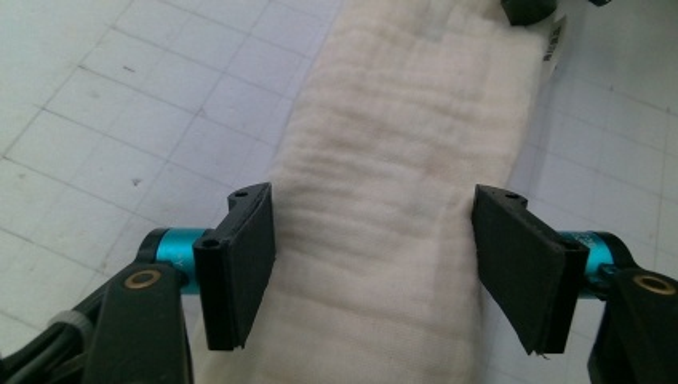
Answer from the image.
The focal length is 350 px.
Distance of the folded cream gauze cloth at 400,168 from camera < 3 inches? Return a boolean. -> false
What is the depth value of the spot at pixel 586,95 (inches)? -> 5.6
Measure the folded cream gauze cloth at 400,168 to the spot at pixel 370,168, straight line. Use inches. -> 0.4
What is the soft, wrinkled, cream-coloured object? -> A folded cloth
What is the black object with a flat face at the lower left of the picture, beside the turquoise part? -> It is one of the gripper's jaws.
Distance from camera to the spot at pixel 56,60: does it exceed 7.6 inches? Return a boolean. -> false
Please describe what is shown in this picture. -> A folded, cream-coloured cloth lies on a white surface marked with grid lines, with the two black jaws of a gripper positioned on either side of it.
